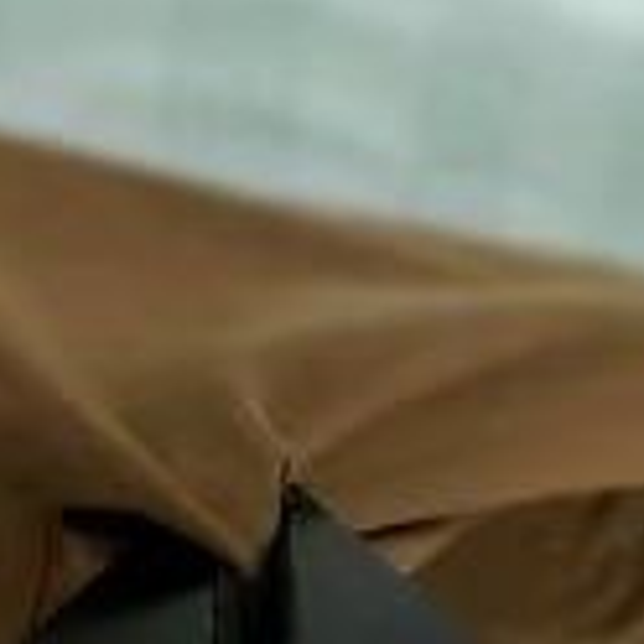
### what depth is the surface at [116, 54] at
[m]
Estimated at 0.261 m.

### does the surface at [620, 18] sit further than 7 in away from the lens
yes

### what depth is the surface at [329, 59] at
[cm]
It's 29.7 cm away.

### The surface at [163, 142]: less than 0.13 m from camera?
no

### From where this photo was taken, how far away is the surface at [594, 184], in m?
Depth: 0.364 m.

